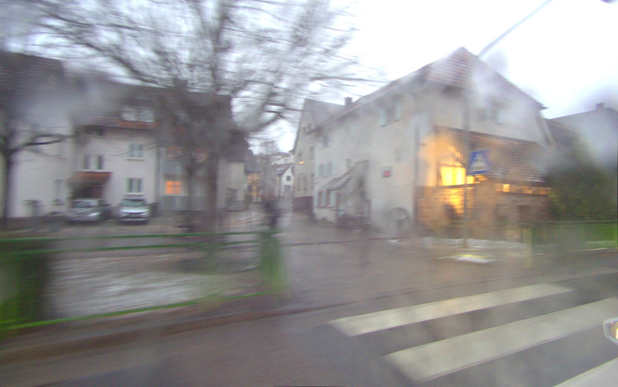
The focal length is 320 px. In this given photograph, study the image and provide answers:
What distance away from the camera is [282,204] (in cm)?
715

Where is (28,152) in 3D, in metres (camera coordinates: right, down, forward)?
(-16.03, -2.37, 17.93)

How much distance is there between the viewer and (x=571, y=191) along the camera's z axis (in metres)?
14.0

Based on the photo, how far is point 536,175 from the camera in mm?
15321

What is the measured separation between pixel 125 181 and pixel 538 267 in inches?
1050

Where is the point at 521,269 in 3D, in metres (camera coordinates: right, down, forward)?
(4.62, 1.56, 6.97)

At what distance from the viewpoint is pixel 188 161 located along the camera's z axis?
12.3m

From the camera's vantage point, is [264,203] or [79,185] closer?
[264,203]

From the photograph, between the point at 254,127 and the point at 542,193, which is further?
the point at 542,193

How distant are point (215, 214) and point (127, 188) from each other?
22.2m

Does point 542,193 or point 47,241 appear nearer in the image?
point 47,241

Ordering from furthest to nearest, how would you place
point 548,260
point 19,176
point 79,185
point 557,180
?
1. point 79,185
2. point 19,176
3. point 557,180
4. point 548,260

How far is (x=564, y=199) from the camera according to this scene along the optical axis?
1429 cm

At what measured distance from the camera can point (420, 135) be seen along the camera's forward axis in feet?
52.2

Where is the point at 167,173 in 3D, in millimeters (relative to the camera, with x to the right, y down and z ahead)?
(-11634, -1692, 25714)

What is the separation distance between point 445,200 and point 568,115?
3634 cm

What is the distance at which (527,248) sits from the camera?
730 centimetres

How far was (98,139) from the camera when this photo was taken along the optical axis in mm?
24343

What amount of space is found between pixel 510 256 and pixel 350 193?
1299cm

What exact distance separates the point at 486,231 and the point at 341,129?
41.1 feet

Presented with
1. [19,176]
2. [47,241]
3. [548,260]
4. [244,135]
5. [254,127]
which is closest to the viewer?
[47,241]

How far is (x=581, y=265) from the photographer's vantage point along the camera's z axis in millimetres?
7621

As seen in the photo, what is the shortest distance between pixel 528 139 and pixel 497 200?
830 cm
